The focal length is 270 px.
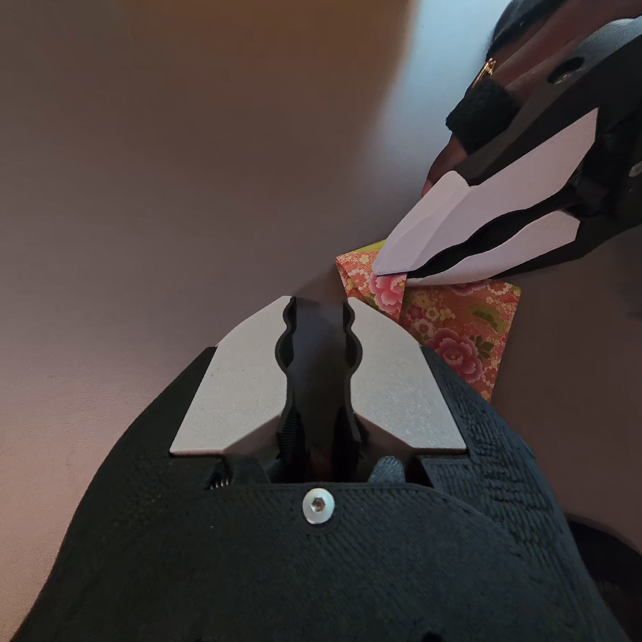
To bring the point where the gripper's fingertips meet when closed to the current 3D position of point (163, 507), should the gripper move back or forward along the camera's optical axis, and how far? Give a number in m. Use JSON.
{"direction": "back", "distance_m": 0.091}

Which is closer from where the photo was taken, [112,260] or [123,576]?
[123,576]

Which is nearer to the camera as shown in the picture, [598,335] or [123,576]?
[123,576]

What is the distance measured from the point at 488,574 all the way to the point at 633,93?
138 mm

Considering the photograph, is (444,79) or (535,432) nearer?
(535,432)

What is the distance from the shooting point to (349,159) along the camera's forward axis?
178mm

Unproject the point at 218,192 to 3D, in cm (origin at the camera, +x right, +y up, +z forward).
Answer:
(-6.0, 7.5, 15.7)

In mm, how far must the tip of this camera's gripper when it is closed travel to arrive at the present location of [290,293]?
18

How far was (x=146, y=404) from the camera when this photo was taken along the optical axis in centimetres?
12.4

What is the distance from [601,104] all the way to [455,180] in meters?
0.044

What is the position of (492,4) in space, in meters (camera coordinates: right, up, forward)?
(0.159, 0.294, 0.250)

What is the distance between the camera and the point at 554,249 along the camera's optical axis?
132mm

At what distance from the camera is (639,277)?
191mm

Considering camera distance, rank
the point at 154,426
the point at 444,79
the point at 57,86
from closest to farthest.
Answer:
the point at 154,426 < the point at 57,86 < the point at 444,79

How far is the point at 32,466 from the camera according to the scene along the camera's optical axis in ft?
0.365

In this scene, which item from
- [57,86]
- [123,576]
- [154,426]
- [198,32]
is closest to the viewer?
[123,576]

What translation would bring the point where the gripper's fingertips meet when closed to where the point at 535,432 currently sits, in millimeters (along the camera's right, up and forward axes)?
(120, -72, 6)

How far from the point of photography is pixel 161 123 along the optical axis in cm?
16.3

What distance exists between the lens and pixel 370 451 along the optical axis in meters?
0.071

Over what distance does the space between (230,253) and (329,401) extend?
96 mm

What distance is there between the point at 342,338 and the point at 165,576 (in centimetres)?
11.5

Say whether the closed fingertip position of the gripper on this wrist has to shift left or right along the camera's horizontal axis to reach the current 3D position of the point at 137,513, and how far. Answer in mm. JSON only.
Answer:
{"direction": "left", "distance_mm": 35}

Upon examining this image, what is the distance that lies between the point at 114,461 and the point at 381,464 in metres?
0.059

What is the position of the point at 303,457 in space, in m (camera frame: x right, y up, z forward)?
(-0.009, -0.065, 0.128)

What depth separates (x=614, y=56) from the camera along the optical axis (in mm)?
76

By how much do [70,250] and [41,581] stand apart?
0.461 feet

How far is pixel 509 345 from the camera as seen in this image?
161 mm
